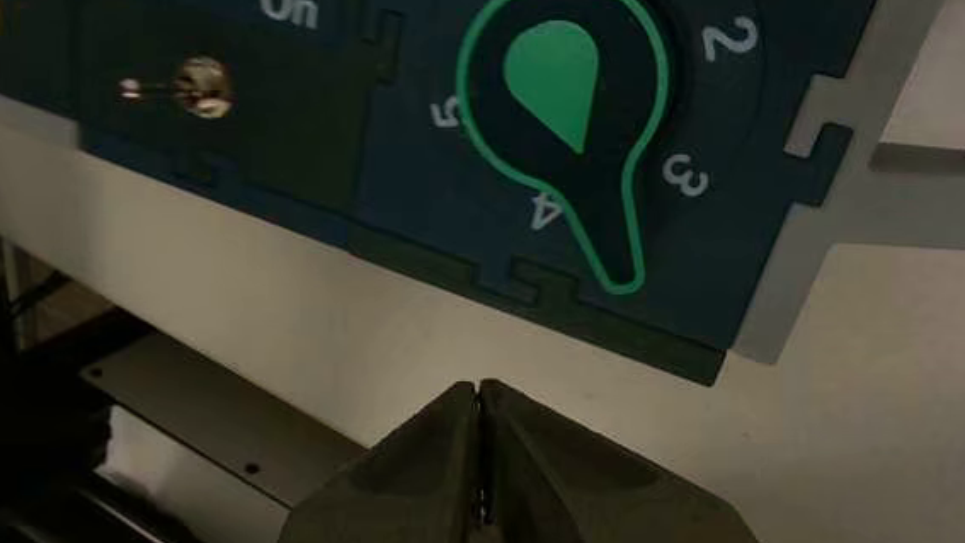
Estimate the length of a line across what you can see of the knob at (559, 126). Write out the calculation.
Physical size ≈ 3.8 cm
Opposite edges: (460, 111), (651, 140)
Size in the image = √((651 - 460)² + (140 - 111)²) = 193 px
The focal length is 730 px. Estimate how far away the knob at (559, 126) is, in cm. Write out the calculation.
Depth = focal length × physical size / size in the image = 730 × 3.8 / 193 = 14.4 cm
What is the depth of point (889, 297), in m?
0.23
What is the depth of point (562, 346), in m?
0.28
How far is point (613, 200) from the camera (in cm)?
14.2
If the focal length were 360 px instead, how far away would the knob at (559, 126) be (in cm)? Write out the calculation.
Depth = focal length × physical size / size in the image = 360 × 3.8 / 193 = 7.1 cm
